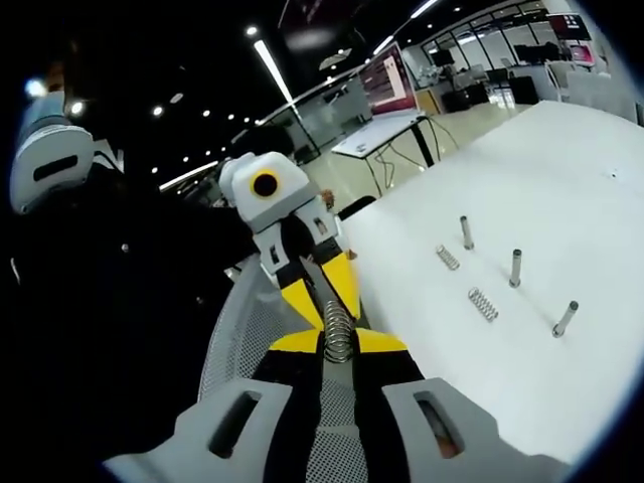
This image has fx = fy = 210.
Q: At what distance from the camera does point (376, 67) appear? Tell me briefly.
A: The distance from the camera to point (376, 67) is 56 cm.
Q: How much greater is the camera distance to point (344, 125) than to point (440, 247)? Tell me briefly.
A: Relative to point (440, 247), point (344, 125) is further back by 443 cm.
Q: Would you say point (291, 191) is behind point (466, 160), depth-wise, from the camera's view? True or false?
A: false
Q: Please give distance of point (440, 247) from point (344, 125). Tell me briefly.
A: The vector from point (440, 247) to point (344, 125) has a length of 526 cm.
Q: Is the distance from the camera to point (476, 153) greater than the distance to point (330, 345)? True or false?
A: true
